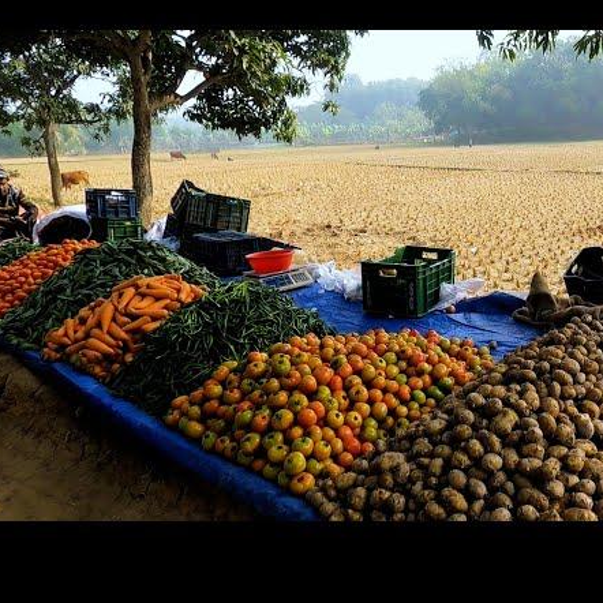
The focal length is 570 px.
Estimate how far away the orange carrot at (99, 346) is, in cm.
416.8
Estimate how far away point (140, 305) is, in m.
4.490
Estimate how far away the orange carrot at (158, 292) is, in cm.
462.9
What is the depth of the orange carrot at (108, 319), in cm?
437.7
